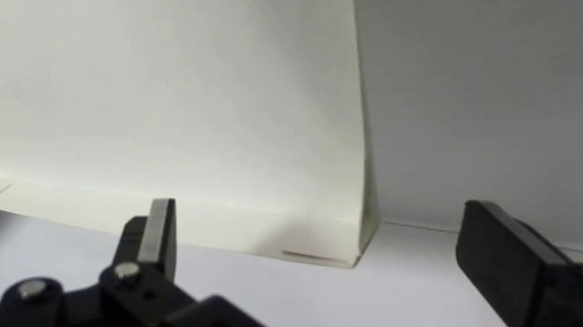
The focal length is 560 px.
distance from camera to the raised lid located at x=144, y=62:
0.237m.
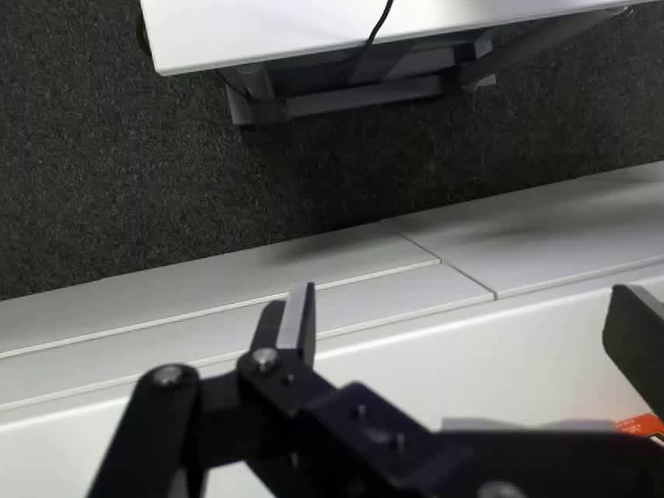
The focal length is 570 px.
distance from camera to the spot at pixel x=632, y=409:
0.447m.
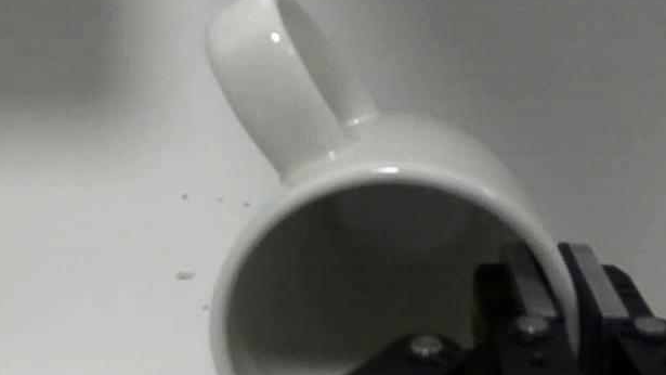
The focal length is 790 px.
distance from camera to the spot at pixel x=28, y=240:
0.330m.
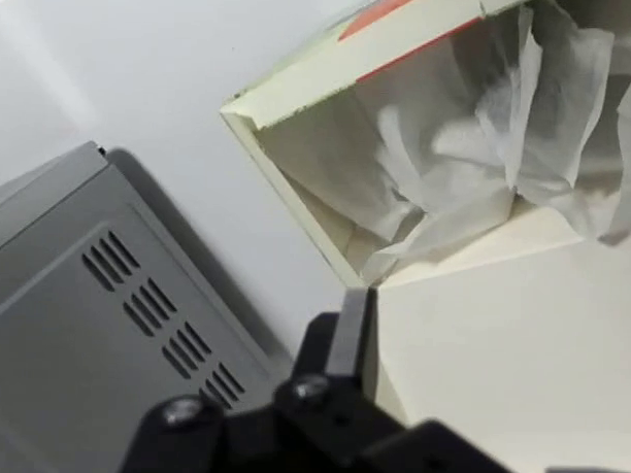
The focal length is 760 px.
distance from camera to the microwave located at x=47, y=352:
0.519m.
